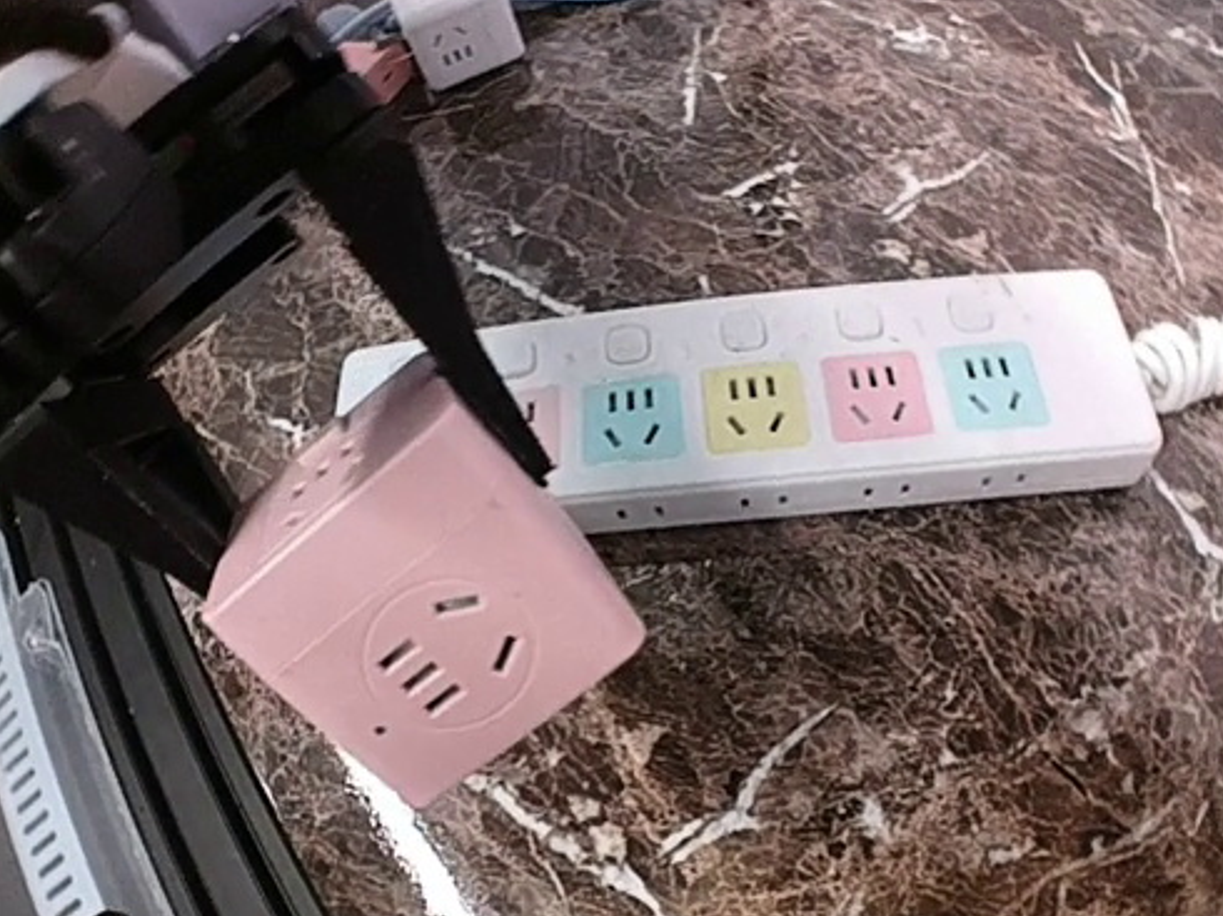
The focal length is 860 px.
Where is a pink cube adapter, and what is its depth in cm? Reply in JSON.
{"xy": [425, 617], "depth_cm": 14.5}
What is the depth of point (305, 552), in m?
0.137
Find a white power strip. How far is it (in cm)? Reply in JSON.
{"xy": [812, 405], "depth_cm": 26.8}
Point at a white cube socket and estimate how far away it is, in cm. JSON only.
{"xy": [450, 18], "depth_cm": 39.0}
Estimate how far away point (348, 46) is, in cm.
43.6
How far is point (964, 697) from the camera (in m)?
0.247
